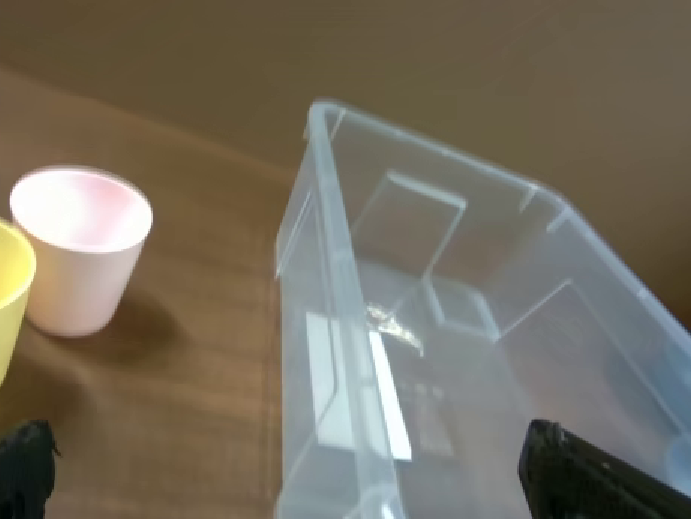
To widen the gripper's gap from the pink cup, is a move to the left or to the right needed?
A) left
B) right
B

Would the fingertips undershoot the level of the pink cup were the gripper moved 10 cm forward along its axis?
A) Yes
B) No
A

